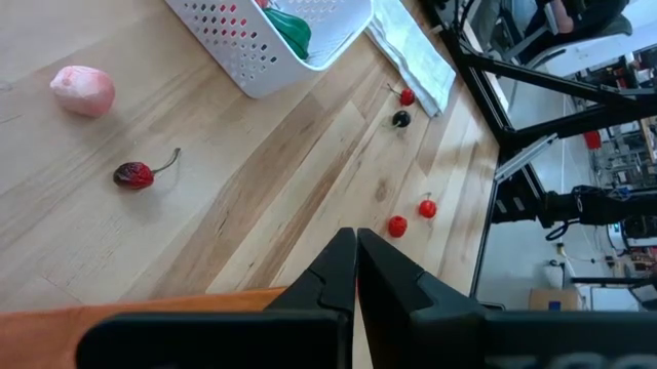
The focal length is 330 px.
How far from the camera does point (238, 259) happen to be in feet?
0.883

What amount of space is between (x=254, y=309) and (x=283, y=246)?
0.060 m

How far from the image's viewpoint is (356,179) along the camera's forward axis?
389mm

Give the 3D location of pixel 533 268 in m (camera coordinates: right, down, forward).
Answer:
(2.056, 0.819, 3.348)

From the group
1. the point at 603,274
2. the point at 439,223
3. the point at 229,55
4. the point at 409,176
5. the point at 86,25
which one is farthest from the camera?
the point at 603,274

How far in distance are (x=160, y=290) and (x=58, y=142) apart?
0.113 m

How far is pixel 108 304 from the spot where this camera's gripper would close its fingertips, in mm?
180

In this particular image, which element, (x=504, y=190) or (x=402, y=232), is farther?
(x=504, y=190)

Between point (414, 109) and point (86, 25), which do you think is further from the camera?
point (414, 109)

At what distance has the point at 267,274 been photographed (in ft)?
0.933

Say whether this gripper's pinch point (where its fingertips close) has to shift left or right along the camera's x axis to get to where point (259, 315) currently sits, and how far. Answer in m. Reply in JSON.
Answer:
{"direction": "left", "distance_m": 0.018}

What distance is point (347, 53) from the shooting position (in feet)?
1.400

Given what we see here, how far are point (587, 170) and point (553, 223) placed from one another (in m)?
5.561

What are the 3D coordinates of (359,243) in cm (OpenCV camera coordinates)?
(0.8, 1.6, 9.2)

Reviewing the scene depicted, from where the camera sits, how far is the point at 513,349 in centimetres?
3.6

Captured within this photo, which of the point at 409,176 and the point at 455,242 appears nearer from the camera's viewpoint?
the point at 409,176

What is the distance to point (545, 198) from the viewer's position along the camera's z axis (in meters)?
0.834

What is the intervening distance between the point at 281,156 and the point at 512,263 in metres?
3.265

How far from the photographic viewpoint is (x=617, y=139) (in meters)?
5.132

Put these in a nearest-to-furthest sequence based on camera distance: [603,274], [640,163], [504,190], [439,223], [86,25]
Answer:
1. [86,25]
2. [439,223]
3. [504,190]
4. [603,274]
5. [640,163]

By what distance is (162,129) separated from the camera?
24.8 cm

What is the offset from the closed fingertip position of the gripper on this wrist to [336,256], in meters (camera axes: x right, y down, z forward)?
(-0.009, -0.002, -0.028)

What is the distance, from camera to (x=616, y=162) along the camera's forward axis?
4872mm

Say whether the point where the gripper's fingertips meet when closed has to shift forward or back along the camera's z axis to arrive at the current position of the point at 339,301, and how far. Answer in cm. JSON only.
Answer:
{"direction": "back", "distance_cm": 5.0}

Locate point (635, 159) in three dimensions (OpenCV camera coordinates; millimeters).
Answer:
(4376, -403, 4718)

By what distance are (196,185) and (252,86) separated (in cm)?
9.9

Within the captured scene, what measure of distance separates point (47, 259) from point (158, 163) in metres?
0.087
